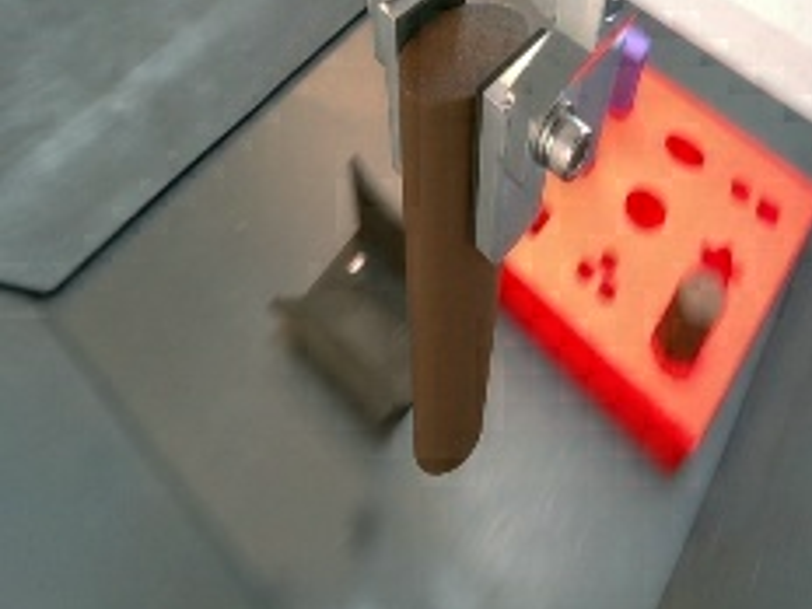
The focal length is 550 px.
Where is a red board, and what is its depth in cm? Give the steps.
Pixel: (673, 190)
Opposite edges: (577, 378), (747, 138)
Size in the image = sqrt((747 - 577)^2 + (378 - 138)^2) = 294 px
Actual size ≈ 23.6 cm
Depth = focal length * actual size / size in the image = 550 * 23.6 / 294 = 44.1 cm
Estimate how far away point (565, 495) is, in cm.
40.5
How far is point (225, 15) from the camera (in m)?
0.547
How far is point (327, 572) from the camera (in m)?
0.381
